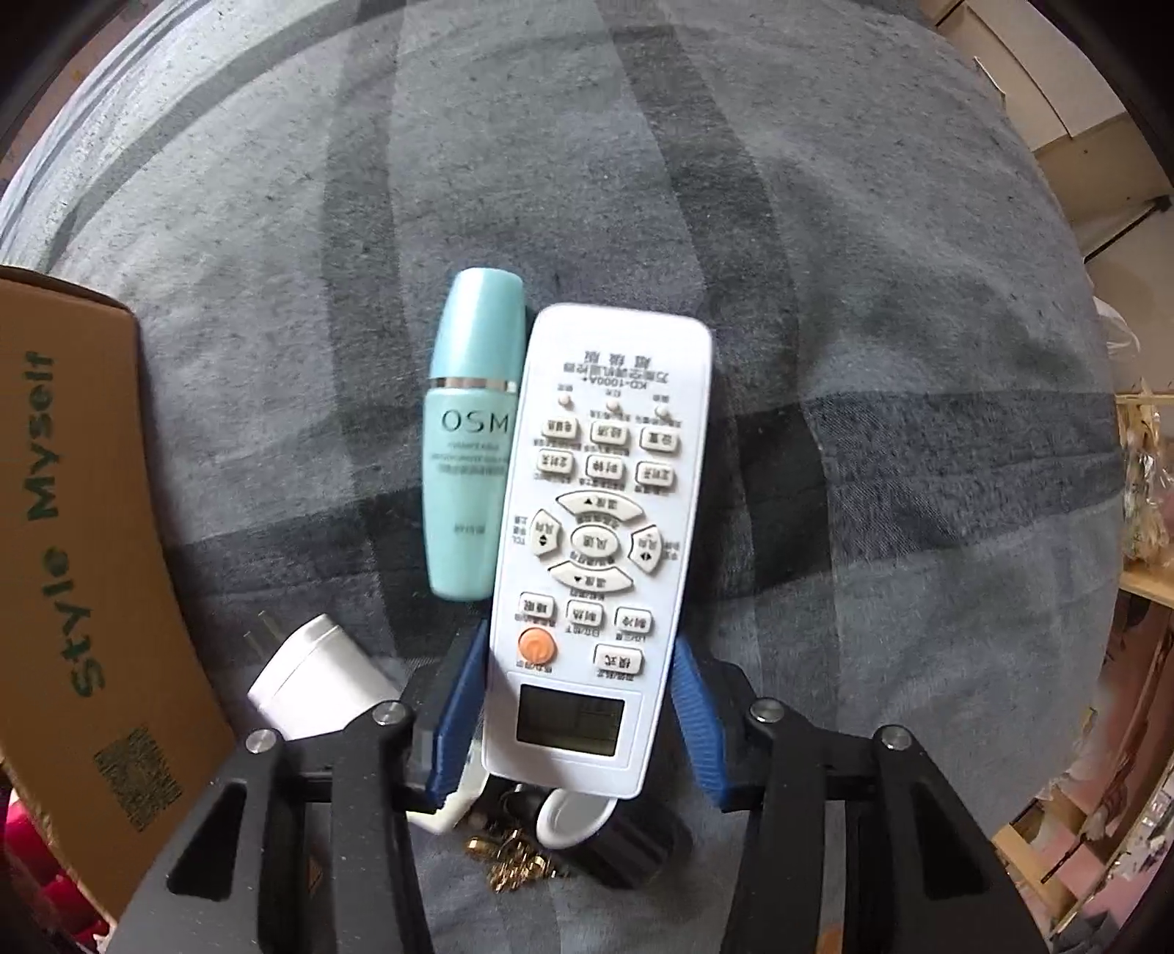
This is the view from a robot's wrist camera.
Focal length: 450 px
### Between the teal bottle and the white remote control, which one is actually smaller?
The teal bottle

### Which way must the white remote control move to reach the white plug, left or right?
Left

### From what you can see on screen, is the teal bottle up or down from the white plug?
Up

